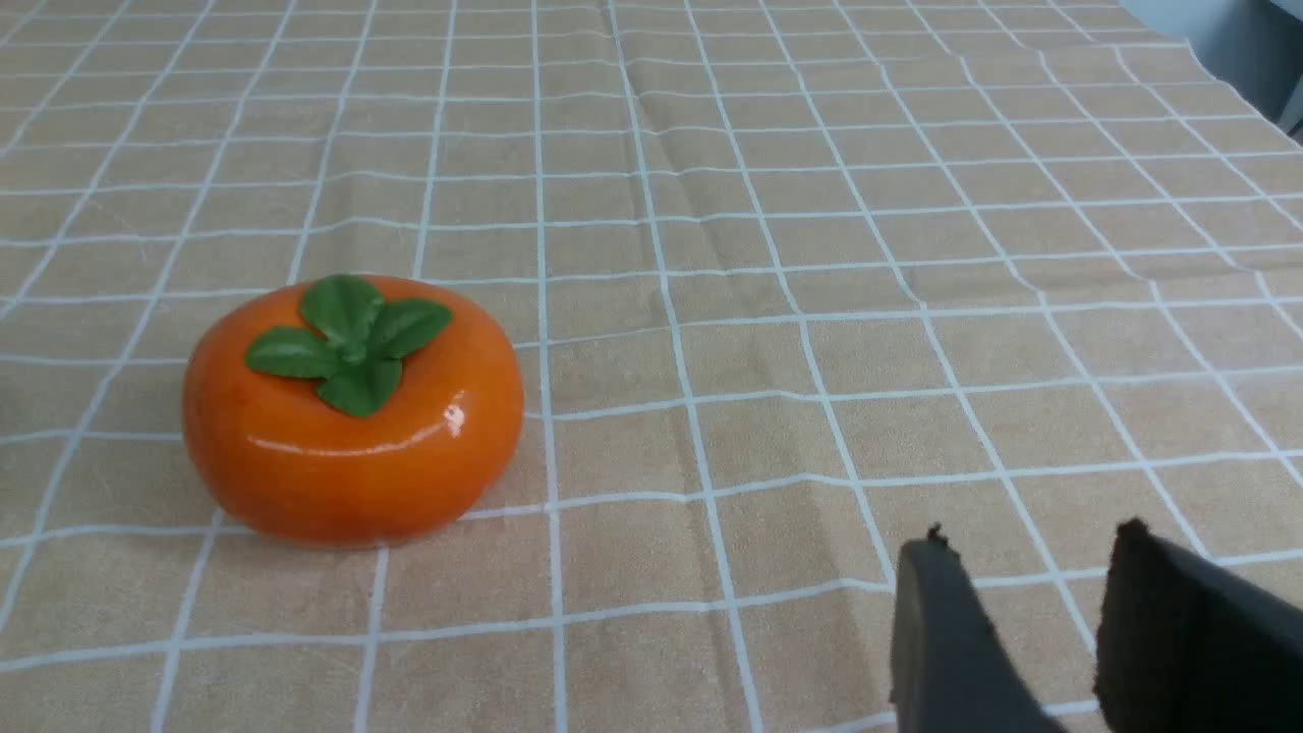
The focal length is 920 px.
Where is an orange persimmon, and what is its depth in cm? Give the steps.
Pixel: (350, 449)
Opposite edges: (183, 410), (522, 410)
Size in the image = 522 - 183 = 339 px
Real size: about 8.5 cm
Depth = focal length * real size / size in the image = 920 * 8.5 / 339 = 23.1 cm
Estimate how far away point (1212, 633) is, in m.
0.09
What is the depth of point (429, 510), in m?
0.24
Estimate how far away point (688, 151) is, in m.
0.44
